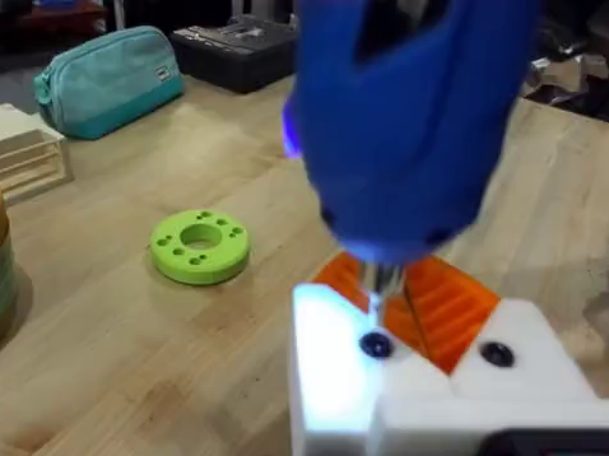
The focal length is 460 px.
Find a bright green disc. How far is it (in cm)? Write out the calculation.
Pixel: (198, 241)
Edge pixels: (150, 247), (249, 247)
Span in the image = 249 - 150 = 99 px
True span ≈ 8.5 cm
Depth = focal length × true span / span in the image = 460 × 8.5 / 99 = 39.5 cm
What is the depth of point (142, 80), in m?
0.63
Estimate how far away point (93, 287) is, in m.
0.38
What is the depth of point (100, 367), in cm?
32.4
